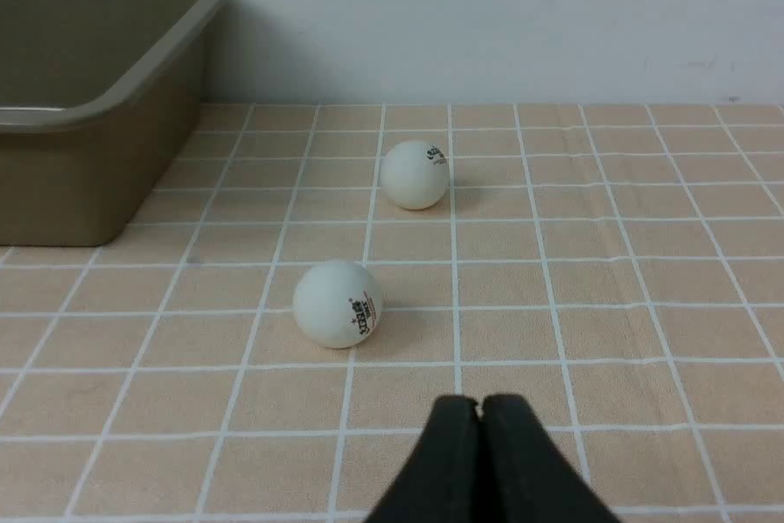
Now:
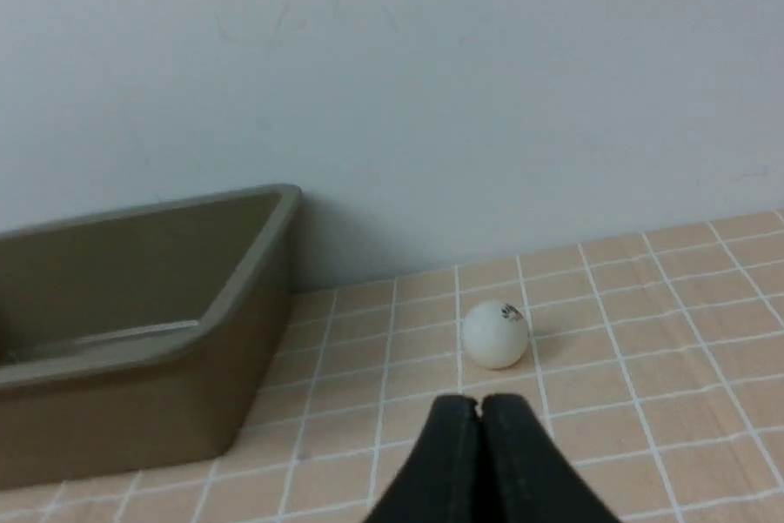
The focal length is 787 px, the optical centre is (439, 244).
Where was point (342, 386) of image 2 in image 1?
[245, 200]
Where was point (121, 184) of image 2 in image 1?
out of view
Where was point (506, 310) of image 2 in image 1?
[432, 152]
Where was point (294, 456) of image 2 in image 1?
[183, 259]
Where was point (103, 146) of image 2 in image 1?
out of view
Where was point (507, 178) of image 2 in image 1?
[454, 19]
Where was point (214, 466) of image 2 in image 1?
[94, 255]
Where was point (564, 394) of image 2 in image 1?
[473, 243]
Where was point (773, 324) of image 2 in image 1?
[689, 210]
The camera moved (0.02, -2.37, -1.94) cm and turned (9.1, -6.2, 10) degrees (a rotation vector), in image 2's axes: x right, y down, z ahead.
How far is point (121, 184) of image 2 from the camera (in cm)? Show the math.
In image 1: out of view, so can't triangulate
Depth by eye: about 59.5 cm
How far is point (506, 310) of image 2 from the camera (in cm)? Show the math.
In image 1: (432, 152)
Lens distortion: small
Corrected for the turn = (432, 152) rotated by (-9.1, 6.2, -10) degrees = (512, 272)
Shift in y = 272 - 310 = -38 px
Pixels from centre = 272 - 244 = 28 px
Depth = (focal length * move down - pixels from centre * move ahead) / shift = (787 * (-2.37) - 28 * (-1.94)) / (-38) = (-1865.19 - (-54.32)) / (-38) = -1810.87 / (-38) = 47.7 cm
